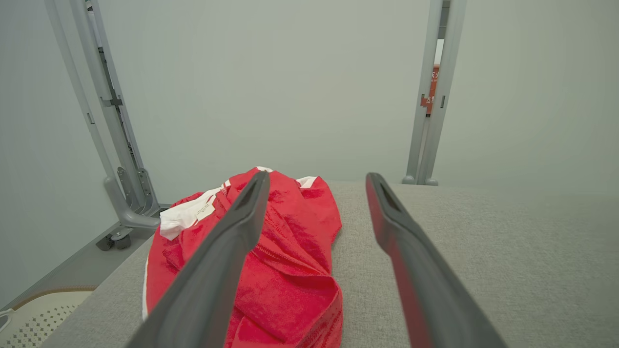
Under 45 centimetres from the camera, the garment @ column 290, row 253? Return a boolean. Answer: True
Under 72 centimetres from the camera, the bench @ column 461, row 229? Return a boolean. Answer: True
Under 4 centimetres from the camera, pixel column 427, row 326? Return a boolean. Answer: False
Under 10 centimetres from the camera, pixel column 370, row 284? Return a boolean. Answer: False
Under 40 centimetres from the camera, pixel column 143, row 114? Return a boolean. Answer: False
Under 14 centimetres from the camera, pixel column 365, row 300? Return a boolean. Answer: False
